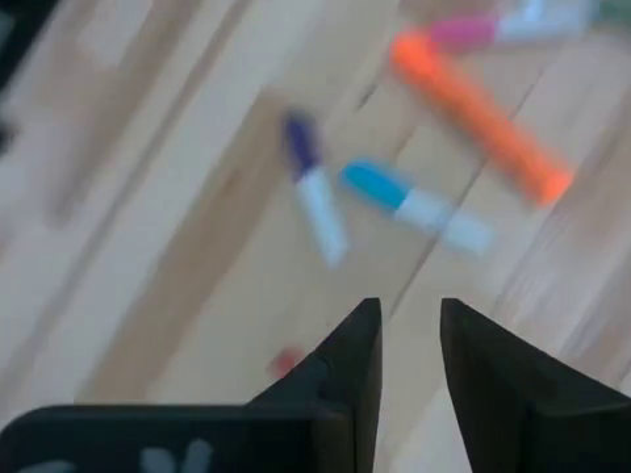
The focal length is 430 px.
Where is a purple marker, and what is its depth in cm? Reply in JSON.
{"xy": [310, 179], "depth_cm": 23.6}
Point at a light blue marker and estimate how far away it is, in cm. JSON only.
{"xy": [413, 205], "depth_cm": 23.2}
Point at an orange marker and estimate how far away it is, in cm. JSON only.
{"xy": [430, 72], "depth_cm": 22.7}
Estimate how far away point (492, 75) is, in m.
0.237
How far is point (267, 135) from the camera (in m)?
0.248
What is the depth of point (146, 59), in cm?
25.7
